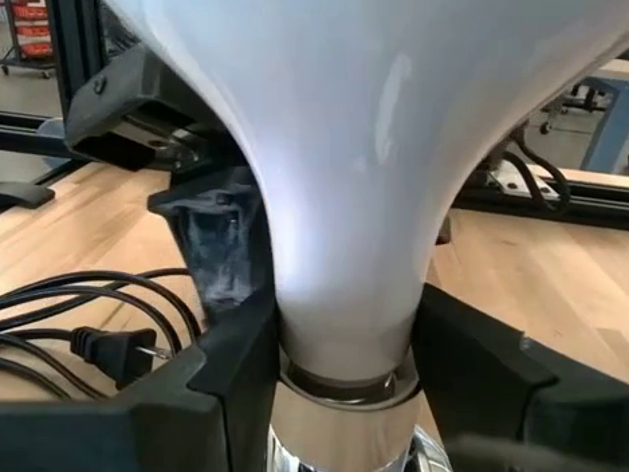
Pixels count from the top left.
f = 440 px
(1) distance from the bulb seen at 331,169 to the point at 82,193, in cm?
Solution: approx. 34 cm
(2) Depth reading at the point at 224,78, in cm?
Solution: approx. 6 cm
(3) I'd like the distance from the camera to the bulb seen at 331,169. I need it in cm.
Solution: approx. 7 cm
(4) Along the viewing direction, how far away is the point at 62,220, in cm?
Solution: approx. 31 cm
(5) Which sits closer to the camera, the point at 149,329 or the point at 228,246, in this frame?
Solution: the point at 228,246
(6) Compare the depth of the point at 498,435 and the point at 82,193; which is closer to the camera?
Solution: the point at 498,435
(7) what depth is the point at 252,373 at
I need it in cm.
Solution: approx. 8 cm
